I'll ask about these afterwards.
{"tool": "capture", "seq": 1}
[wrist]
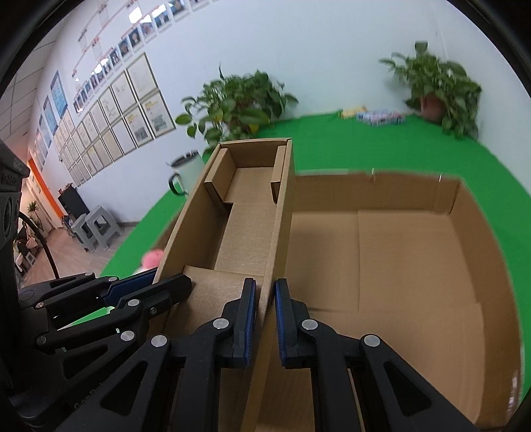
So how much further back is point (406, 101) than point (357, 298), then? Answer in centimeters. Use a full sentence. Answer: The additional distance from the camera to point (406, 101), beyond point (357, 298), is 45 cm.
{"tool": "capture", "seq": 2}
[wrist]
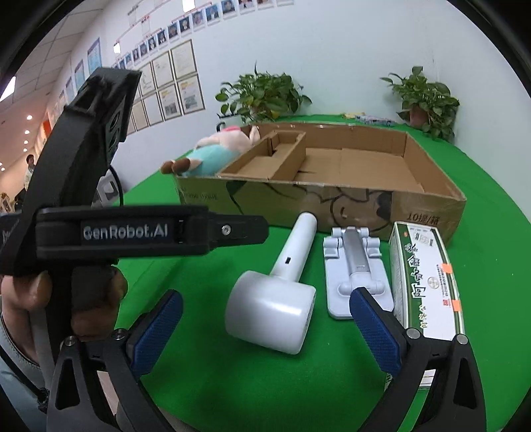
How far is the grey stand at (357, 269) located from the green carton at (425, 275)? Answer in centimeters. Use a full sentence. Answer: A string stretched from the grey stand at (357, 269) to the green carton at (425, 275) would measure 7 cm.
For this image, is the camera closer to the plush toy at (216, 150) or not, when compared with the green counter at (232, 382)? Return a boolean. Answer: False
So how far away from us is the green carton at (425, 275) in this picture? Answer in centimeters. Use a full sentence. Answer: The green carton at (425, 275) has a depth from the camera of 14 cm.
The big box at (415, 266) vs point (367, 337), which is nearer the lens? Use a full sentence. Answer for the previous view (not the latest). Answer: Comparing how far the big box at (415, 266) and point (367, 337) are from the camera, the nearer is point (367, 337).
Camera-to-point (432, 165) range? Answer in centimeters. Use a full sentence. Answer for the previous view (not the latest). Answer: The depth of point (432, 165) is 36 cm.
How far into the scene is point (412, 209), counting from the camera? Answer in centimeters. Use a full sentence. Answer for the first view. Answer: The camera is separated from point (412, 209) by 25 cm.
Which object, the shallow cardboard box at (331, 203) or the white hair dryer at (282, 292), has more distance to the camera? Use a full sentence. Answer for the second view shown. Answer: Out of the shallow cardboard box at (331, 203) and the white hair dryer at (282, 292), the one further from the camera is the shallow cardboard box.
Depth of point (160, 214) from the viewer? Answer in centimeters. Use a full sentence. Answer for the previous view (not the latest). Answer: From the lens, point (160, 214) is about 52 cm away.
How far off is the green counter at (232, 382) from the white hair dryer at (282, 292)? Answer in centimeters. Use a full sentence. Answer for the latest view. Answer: The direct distance between the white hair dryer at (282, 292) and the green counter at (232, 382) works out to 9 cm.
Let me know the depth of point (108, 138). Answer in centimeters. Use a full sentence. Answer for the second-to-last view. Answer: Along the camera's viewing axis, point (108, 138) is 133 cm out.
